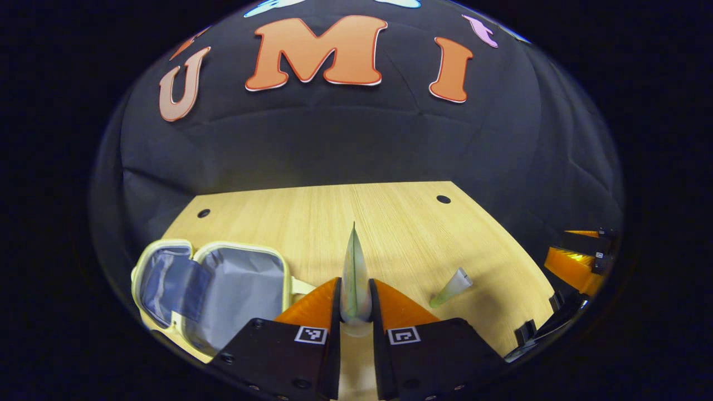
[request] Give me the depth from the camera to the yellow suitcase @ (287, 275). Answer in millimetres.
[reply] 262 mm
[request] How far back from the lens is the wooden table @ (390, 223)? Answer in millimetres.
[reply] 504 mm
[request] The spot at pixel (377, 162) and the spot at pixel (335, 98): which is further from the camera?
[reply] The spot at pixel (377, 162)
